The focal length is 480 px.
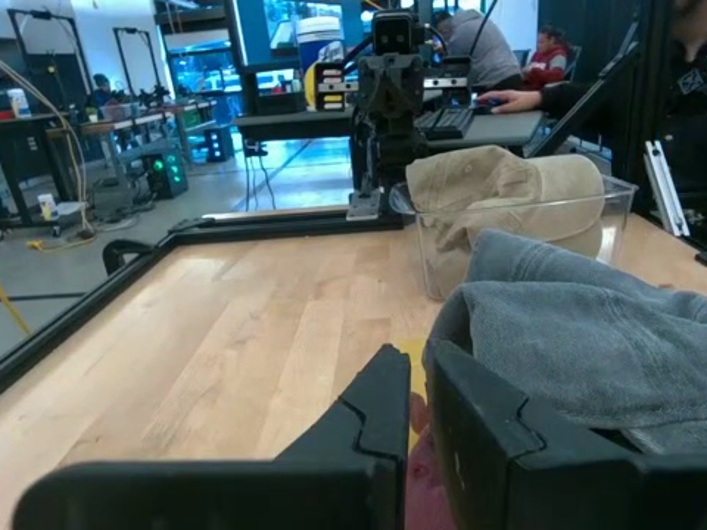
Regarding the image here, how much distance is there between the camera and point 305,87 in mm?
1275

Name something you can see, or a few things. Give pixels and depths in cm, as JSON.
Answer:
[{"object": "table", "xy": [231, 339], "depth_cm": 49.3}]

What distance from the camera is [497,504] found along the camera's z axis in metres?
0.064

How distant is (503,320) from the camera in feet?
0.499

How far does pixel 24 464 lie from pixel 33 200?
15.967 feet

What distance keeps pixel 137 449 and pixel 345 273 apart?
1.096 feet

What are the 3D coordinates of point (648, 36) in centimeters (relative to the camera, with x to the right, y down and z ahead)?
(40.7, -31.5, 64.1)

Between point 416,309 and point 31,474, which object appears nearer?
point 31,474

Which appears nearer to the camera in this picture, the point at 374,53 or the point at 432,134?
the point at 374,53

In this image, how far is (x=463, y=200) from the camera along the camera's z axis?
550 mm

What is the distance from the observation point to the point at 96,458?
34.8cm

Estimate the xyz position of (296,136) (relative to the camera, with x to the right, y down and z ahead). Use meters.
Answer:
(-0.153, -0.350, 1.303)

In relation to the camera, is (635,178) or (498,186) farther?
(635,178)

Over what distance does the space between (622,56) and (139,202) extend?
4.882 metres

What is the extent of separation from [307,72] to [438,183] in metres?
0.823

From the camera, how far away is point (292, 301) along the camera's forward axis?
56.1cm

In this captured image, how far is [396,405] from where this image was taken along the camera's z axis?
0.238ft

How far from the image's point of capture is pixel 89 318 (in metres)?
0.572
